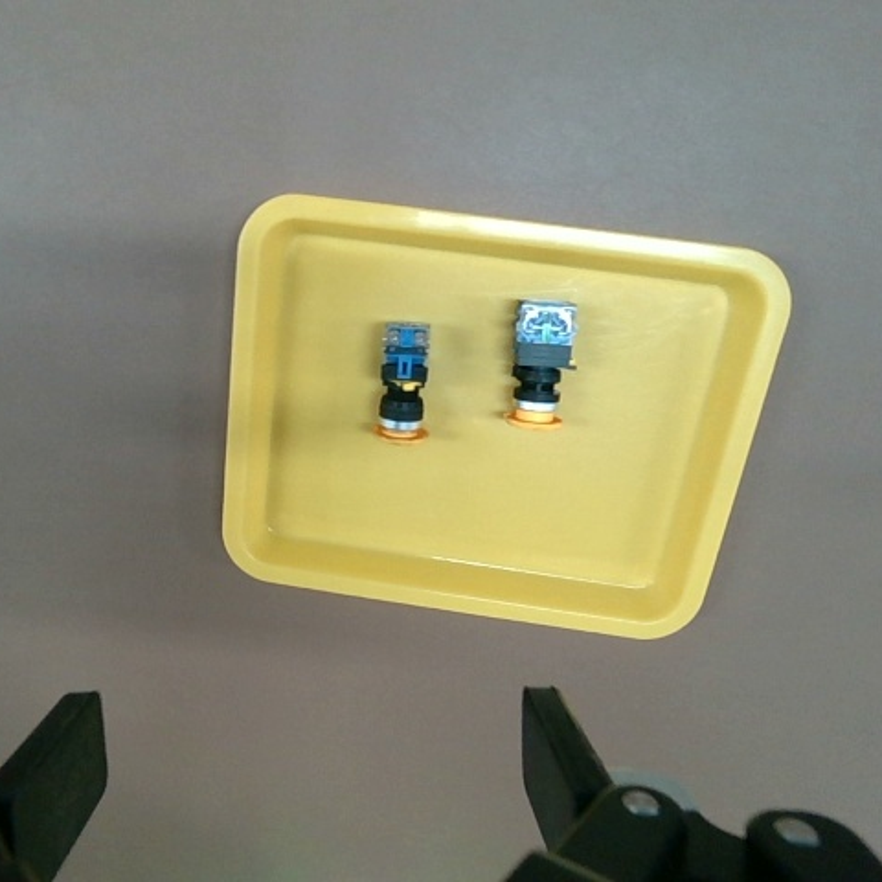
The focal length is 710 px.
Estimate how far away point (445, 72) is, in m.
0.419
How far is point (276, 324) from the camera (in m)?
0.474
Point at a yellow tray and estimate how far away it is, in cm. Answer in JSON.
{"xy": [302, 533], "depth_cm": 52.3}
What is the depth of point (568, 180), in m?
0.429
